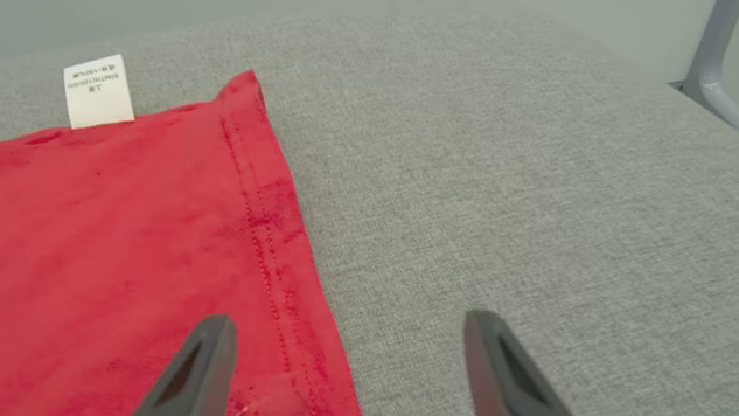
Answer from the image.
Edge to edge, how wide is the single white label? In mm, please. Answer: The width across the single white label works out to 27 millimeters.
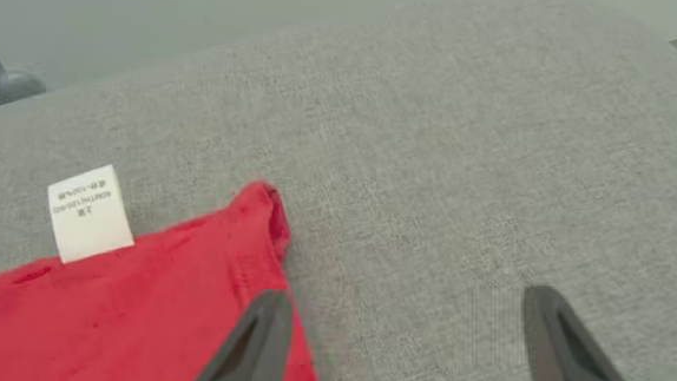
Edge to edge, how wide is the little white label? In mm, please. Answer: The width across the little white label works out to 27 millimeters.
